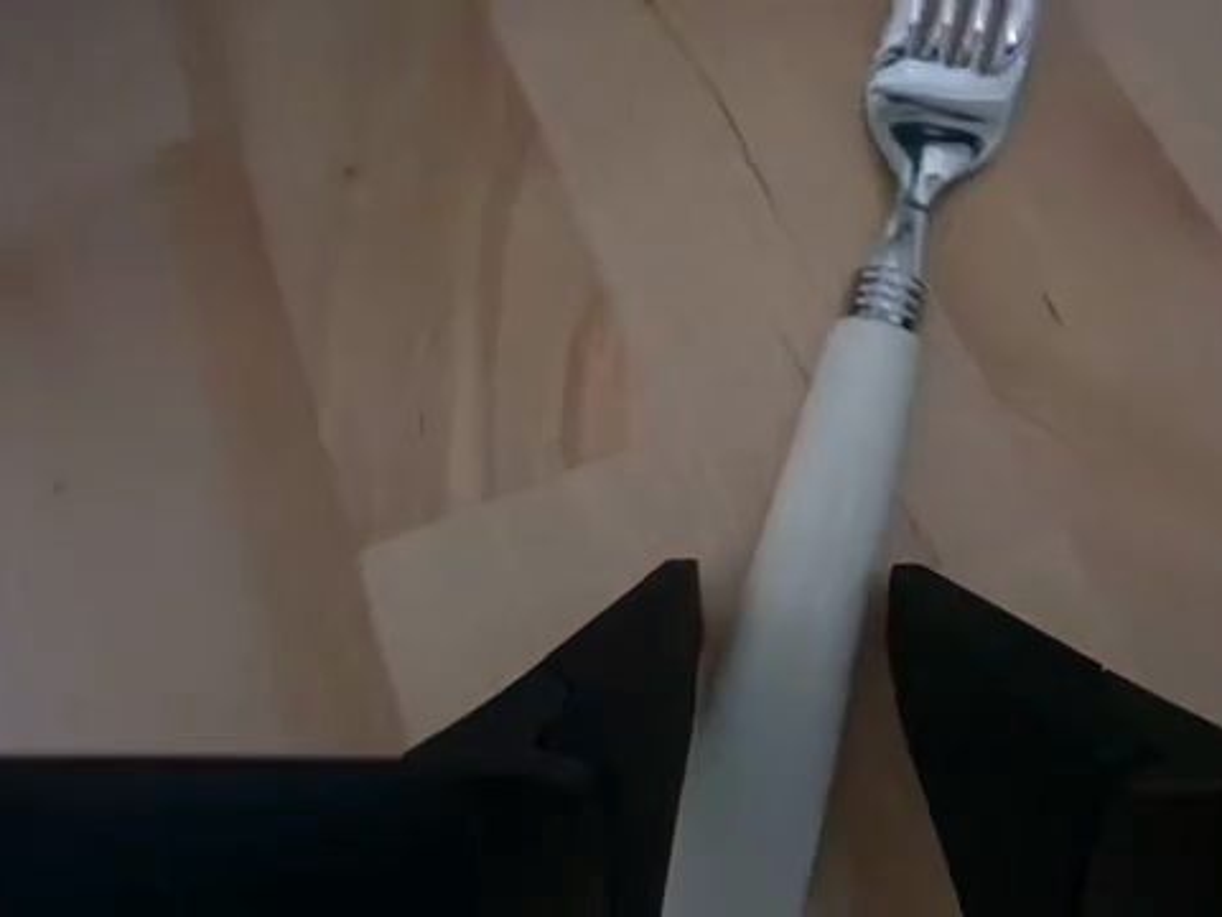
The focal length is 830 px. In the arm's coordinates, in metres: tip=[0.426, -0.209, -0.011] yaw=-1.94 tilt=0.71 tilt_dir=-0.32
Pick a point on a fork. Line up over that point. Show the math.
Fork: pixel (955, 49)
Where the gripper would land: (807, 609)
Offset right in the image ≈ 0.024 m
Offset up in the image ≈ 0.077 m
Image right, in the arm's axes = (cos(yaw), sin(yaw)) = (cos(-1.94), sin(-1.94)) = (-0.361, -0.933)
Image up, in the arm's axes = (-sin(yaw), cos(yaw)) = (0.933, -0.361)
Move = offset right × image right + offset up × image up = 0.024 × (-0.361, -0.933) + 0.077 × (0.933, -0.361) = (0.063, -0.050) m
New position = tip + move = (0.426, -0.209) + (0.063, -0.050) = (0.489, -0.259) m
Distance to move = √(0.063² + (-0.050)²) = 0.080 m
Lined up to begin with (within 0.02 m)? 0.080 ≥ 0.02, so no
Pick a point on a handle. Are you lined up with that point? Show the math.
Handle: pixel (767, 734)
Where the gripper would land: (807, 609)
Offset right in the image ≈ -0.006 m
Offset up in the image ≈ -0.016 m
Image right, in the arm's axes = (cos(yaw), sin(yaw)) = (cos(-1.94), sin(-1.94)) = (-0.361, -0.933)
Image up, in the arm's axes = (-sin(yaw), cos(yaw)) = (0.933, -0.361)
Move = offset right × image right + offset up × image up = -0.006 × (-0.361, -0.933) + (-0.016) × (0.933, -0.361) = (-0.013, 0.011) m
New position = tip + move = (0.426, -0.209) + (-0.013, 0.011) = (0.413, -0.198) m
Distance to move = √((-0.013)² + 0.011²) = 0.017 m
Lined up (within 0.02 m)? 0.017 < 0.02, so yes
